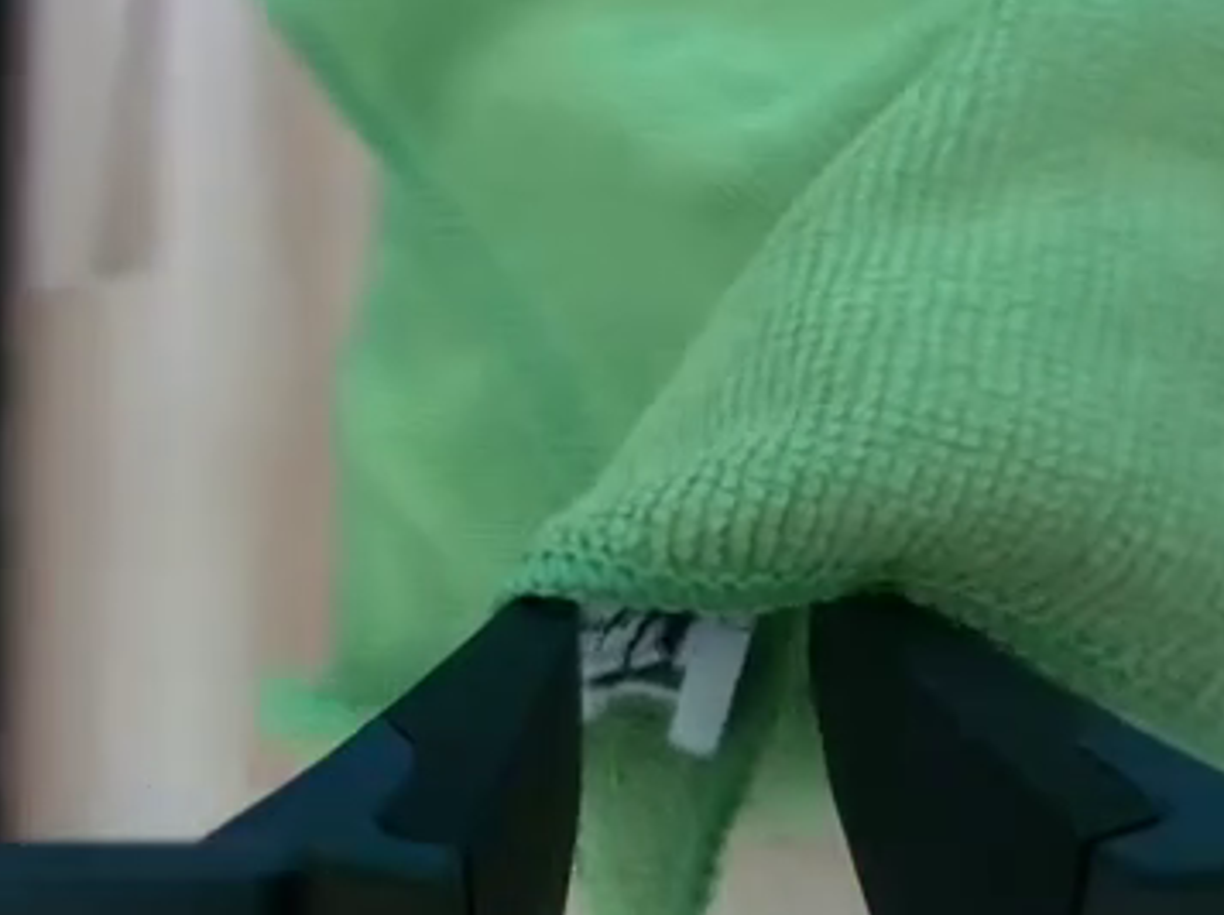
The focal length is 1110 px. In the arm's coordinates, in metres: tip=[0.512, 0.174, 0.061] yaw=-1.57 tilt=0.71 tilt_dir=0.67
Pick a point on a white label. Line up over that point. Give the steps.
White label: pixel (677, 669)
Where the gripper would land: (689, 622)
Gap right in the picture ~ -0.004 m
Gap up in the picture ~ -0.004 m
Picture right, in the arm's axes = (cos(yaw), sin(yaw)) = (cos(-1.57), sin(-1.57)) = (0.001, -1.000)
Picture up, in the arm's axes = (-sin(yaw), cos(yaw)) = (1.000, 0.001)
Move = gap right * picture right + gap up * picture up = -0.004 * (0.001, -1.000) + (-0.004) * (1.000, 0.001) = (-0.004, 0.004) m
Target = tip + move = (0.512, 0.174) + (-0.004, 0.004) = (0.508, 0.178) m
Distance to move = sqrt((-0.004)**2 + 0.004**2) = 0.006 m
Lined up to begin with (within 0.02 m)? 0.006 < 0.02, so yes
